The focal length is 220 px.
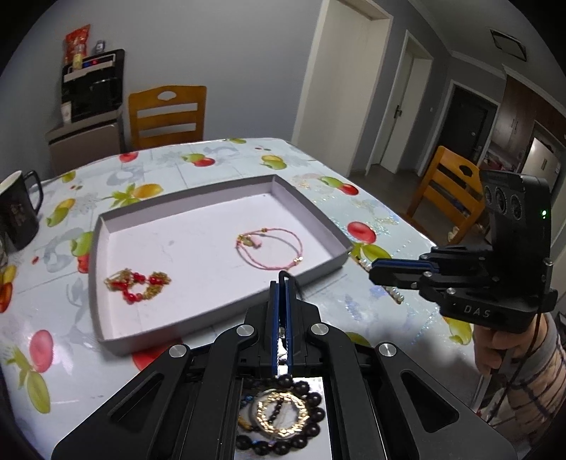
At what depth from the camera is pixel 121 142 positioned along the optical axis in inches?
31.97

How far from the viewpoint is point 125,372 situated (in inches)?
5.04

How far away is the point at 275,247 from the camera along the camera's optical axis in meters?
0.285

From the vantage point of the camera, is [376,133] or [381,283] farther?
[376,133]

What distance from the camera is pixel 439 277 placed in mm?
129

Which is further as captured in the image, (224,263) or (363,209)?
(363,209)

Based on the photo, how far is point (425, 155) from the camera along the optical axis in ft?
10.647

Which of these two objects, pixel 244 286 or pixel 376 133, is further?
pixel 376 133

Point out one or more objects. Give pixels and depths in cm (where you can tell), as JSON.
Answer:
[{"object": "gold ring", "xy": [279, 418]}, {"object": "shallow grey tray", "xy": [311, 274], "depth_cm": 22.9}, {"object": "pink cord bracelet", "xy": [270, 247]}, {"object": "red-and-gold bracelet", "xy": [137, 283]}, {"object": "black mug", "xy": [18, 208]}]

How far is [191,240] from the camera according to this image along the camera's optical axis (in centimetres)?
26.5

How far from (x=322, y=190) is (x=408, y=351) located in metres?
0.337

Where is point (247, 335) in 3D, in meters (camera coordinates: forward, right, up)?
(0.075, -0.014, -0.038)

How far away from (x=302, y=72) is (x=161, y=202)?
5.321ft

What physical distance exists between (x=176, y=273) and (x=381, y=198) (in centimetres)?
241.7

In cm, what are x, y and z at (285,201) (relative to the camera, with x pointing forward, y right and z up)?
(35.5, 0.3, 5.3)

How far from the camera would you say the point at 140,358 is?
14.4 cm

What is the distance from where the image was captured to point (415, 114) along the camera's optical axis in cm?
245.1

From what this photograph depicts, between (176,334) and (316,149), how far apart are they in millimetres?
2083
